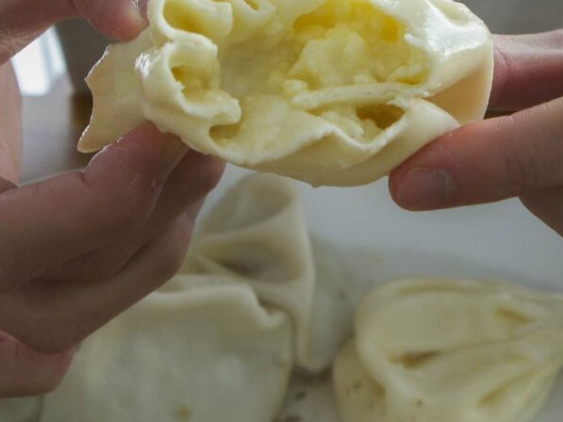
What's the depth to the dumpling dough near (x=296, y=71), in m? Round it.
0.26

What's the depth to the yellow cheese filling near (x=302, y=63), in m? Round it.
0.26

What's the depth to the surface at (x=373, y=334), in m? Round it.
0.36

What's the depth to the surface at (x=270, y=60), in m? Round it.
0.27

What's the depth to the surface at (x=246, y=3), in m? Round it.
0.26

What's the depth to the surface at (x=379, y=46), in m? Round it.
0.26

